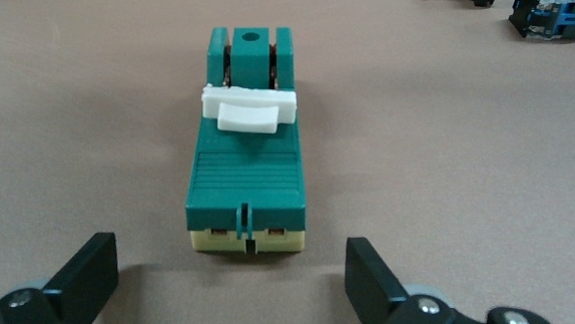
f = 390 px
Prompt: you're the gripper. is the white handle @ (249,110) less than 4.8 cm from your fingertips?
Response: No

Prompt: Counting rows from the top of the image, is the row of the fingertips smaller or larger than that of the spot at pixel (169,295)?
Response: Smaller

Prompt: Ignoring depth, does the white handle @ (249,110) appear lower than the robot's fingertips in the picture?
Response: No

